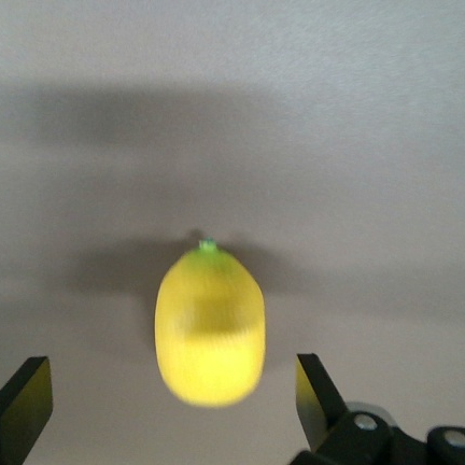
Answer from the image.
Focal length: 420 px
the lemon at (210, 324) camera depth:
20 cm
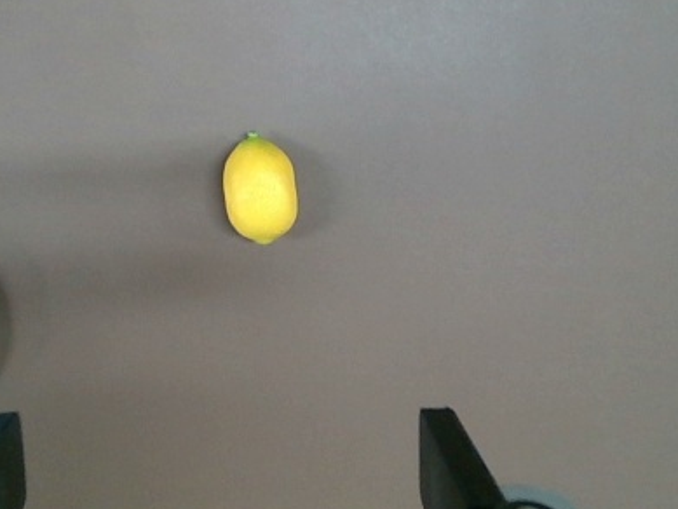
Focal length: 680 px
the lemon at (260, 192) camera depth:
54 cm
